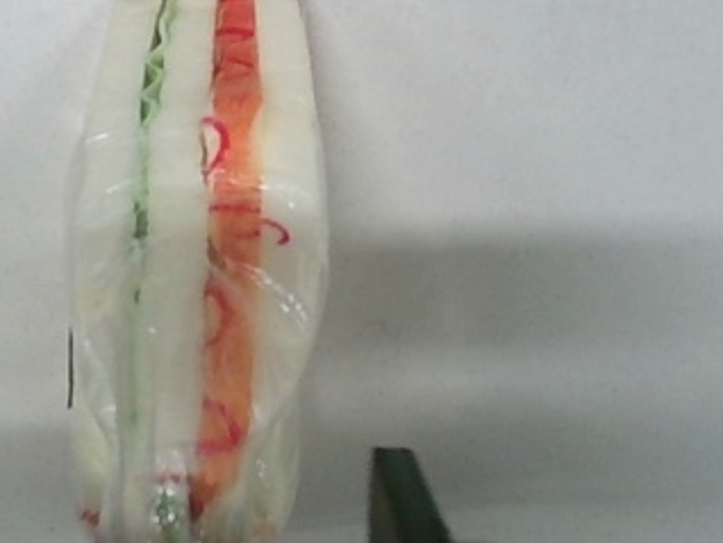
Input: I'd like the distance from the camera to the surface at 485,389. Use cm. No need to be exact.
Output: 26
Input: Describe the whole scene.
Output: A sandwich on white bread, wrapped in clear plastic with red markings, stands out on the left against a plain whitish-grey surface. Its layers run up and down the picture, with a thin green filling on the left and a thicker orange-red one on the right. A soft shadow falls across the surface to the right, and a dark green, finger-like part juts up from the bottom edge.
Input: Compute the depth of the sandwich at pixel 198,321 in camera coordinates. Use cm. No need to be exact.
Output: 16
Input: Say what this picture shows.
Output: A plastic-wrapped sandwich with green and orange-red fillings sits on a pale surface, with a dark gripper finger poking in at the bottom.
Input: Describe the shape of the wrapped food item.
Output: It is long and narrow, with bulging sides and straight layers running along its length.
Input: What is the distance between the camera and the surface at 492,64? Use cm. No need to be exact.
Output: 24
